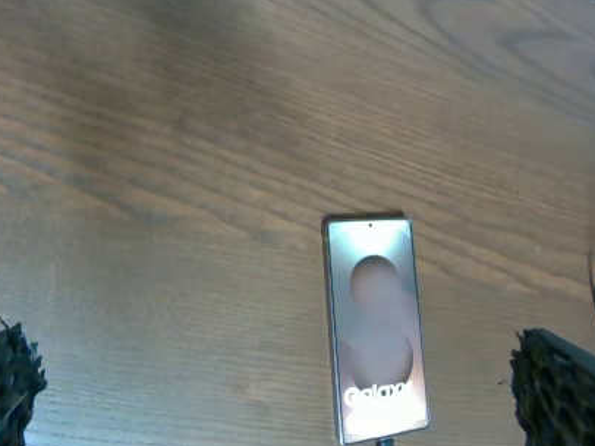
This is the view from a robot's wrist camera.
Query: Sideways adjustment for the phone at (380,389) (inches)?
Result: For the phone at (380,389): 3 in right.
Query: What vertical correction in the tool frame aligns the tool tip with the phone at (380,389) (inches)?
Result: It's 8 in down.
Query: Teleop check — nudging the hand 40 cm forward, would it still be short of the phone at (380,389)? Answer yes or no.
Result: no
